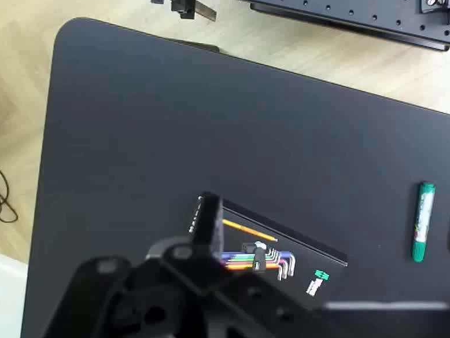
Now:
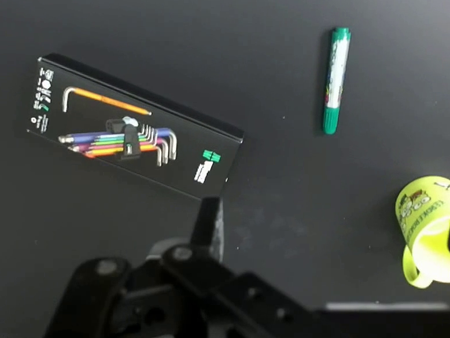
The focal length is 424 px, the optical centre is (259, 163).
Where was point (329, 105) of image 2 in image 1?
[418, 239]
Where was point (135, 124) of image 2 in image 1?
[264, 247]
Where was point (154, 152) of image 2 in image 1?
[276, 269]
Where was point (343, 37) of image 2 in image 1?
[430, 191]
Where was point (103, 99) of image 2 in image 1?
[242, 228]
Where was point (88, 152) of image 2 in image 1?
[225, 266]
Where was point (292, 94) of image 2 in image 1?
[387, 229]
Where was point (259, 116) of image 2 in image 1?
[360, 244]
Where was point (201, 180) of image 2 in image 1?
[312, 293]
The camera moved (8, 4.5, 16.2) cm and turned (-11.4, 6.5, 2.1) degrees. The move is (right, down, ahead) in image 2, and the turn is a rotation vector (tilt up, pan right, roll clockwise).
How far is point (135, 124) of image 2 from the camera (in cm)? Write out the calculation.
Match in image 1: (264, 247)
Lens distortion: small
Without the rotation = (264, 247) rotated by (11.4, -6.5, -2.1) degrees = (217, 162)
Parallax in x = 217 − 135 = 82 px
Pixels from centre = 217 − 259 = -42 px
Depth = (focal length × move right − pixels from centre × move ahead) ÷ parallax = (424 × 8 − (-42) × 16.2) ÷ 82 = (3392 − (-680.4)) ÷ 82 = 4072.4 ÷ 82 = 49.7 cm
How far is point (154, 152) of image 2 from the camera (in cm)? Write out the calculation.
Match in image 1: (276, 269)
Lens distortion: small
Without the rotation = (276, 269) rotated by (11.4, -6.5, -2.1) degrees = (230, 183)
Parallax in x = 230 − 154 = 76 px
Pixels from centre = 230 − 259 = -29 px
Depth = (focal length × move right − pixels from centre × move ahead) ÷ parallax = (424 × 8 − (-29) × 16.2) ÷ 76 = (3392 − (-469.8)) ÷ 76 = 3861.8 ÷ 76 = 50.8 cm
